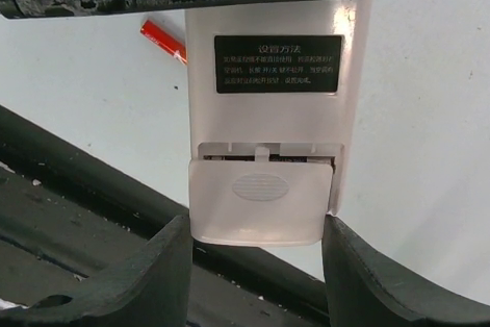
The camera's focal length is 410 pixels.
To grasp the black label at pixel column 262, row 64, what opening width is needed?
1.7 centimetres
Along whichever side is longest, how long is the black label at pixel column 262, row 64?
3.8 centimetres
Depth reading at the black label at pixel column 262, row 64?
12.3 centimetres
